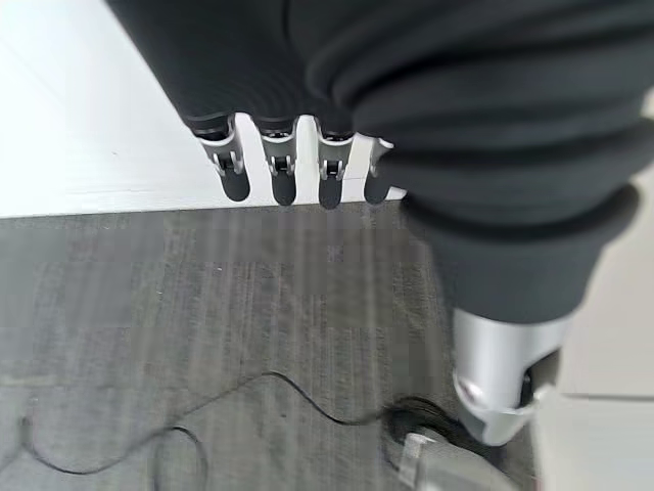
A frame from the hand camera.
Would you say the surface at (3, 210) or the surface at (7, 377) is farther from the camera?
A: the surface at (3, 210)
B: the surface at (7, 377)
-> A
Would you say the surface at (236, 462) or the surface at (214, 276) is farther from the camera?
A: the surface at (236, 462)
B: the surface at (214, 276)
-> B
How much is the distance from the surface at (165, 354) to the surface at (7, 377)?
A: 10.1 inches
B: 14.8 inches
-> B
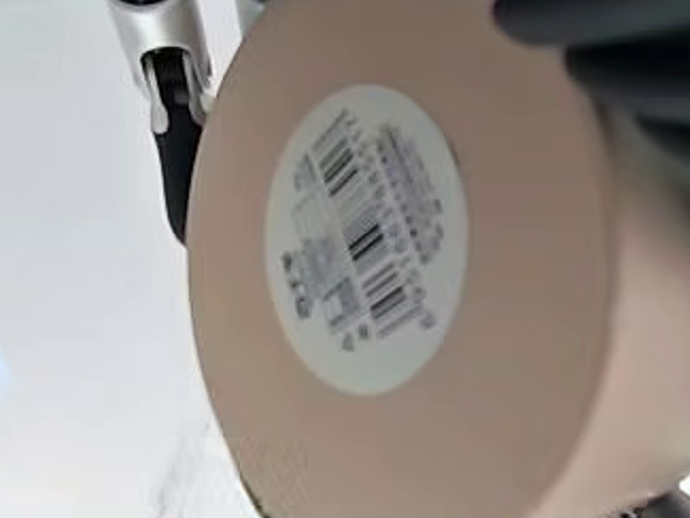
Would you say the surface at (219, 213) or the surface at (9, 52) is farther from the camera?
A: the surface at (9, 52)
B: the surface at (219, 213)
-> A
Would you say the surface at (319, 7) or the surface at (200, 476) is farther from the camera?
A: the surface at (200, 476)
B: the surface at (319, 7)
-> A
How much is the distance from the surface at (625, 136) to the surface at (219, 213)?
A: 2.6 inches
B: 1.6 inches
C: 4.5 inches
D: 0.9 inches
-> A
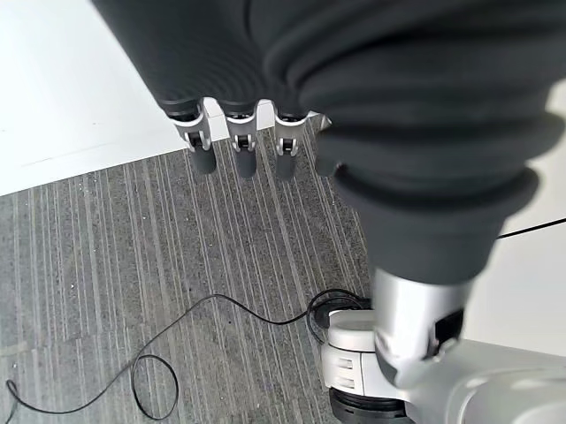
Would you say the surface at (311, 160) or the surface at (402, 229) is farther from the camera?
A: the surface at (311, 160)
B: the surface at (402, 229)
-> A
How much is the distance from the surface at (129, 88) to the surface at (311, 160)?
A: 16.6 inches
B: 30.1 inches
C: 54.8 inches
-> A
